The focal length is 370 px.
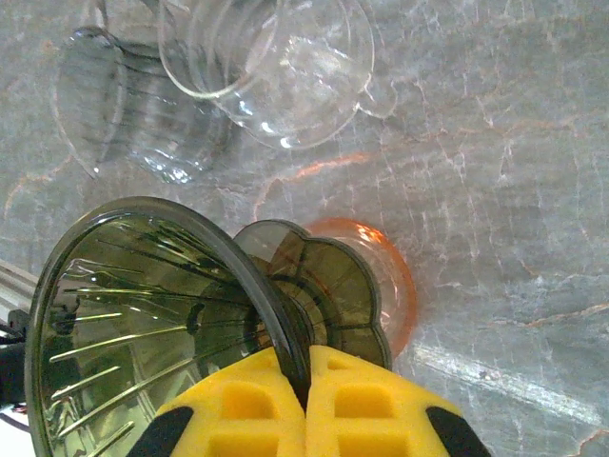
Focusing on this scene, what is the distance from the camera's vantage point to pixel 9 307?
474 mm

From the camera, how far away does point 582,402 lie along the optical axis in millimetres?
194

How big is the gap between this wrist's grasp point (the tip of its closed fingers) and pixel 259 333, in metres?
0.07

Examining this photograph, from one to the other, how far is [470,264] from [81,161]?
0.25m

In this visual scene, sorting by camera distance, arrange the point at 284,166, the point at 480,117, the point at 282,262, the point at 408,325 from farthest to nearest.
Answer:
1. the point at 284,166
2. the point at 408,325
3. the point at 480,117
4. the point at 282,262

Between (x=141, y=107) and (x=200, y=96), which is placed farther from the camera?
(x=141, y=107)

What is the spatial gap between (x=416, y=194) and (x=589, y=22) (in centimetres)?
11.9

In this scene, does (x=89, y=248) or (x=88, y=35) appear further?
(x=88, y=35)

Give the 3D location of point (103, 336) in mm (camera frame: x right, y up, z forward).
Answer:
(-74, -40, 134)

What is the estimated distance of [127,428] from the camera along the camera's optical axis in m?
0.13

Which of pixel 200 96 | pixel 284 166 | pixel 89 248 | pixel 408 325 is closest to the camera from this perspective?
pixel 89 248

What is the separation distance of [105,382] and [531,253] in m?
0.21

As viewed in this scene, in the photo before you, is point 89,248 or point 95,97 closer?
point 89,248

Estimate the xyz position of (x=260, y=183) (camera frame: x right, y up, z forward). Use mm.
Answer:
(-37, 32, 285)

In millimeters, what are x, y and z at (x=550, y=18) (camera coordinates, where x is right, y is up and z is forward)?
(125, 107, 191)

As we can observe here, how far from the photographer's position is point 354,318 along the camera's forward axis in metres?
0.14

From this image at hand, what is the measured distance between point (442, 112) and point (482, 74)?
2.9cm

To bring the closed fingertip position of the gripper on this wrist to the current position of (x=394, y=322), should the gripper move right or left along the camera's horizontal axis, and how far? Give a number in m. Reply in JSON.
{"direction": "right", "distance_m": 0.052}

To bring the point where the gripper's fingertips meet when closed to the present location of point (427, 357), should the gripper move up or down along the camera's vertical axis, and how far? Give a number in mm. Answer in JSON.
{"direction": "down", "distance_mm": 47}

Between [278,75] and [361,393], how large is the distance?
0.506 feet

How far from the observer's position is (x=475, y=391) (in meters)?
0.22

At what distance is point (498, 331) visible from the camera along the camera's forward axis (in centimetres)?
21.1

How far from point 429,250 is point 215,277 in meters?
0.14

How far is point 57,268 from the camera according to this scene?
0.12 m

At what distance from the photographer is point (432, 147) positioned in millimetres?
224

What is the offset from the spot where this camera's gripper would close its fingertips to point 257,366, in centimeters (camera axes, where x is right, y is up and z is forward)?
(-1.1, 0.5, -1.5)

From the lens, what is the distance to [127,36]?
0.35m
